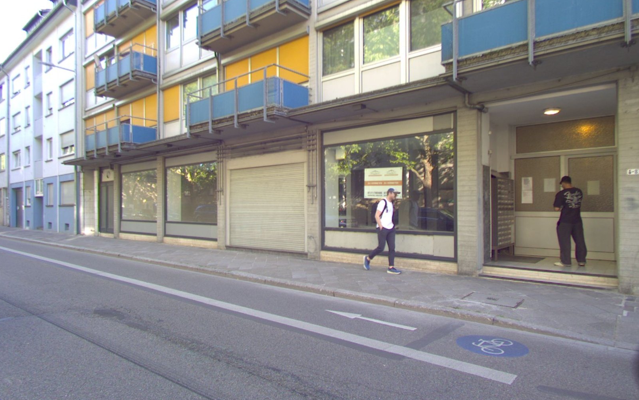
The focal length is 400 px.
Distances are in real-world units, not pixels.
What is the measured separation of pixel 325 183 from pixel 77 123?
682 inches

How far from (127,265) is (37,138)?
830 inches

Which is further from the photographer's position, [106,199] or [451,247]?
[106,199]

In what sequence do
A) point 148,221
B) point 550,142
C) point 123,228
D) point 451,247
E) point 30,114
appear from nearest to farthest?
1. point 451,247
2. point 550,142
3. point 123,228
4. point 148,221
5. point 30,114

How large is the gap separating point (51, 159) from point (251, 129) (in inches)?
769

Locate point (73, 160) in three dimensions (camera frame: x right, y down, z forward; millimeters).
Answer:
(-12091, -1873, 18874)

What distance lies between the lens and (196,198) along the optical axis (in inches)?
837

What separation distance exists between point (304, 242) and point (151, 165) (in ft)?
28.9

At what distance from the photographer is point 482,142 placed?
8.12m

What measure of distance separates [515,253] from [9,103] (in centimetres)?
3696

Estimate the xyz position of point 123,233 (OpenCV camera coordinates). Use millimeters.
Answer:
(-9047, 1492, 17820)

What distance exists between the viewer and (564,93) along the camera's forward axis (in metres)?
7.25

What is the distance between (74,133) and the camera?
2122cm

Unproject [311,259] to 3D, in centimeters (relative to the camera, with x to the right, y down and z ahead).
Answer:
(-23, 154, 1050)

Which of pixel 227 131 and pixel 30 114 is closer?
pixel 227 131

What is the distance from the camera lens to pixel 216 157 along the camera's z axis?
13.3m

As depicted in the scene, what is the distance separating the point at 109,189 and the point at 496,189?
17.1 metres

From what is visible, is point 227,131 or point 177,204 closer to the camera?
point 227,131

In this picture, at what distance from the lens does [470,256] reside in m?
7.96

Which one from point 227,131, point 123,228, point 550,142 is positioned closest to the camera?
point 550,142

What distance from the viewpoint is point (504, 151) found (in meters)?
9.77

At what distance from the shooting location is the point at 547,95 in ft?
24.3

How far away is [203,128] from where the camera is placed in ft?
37.0
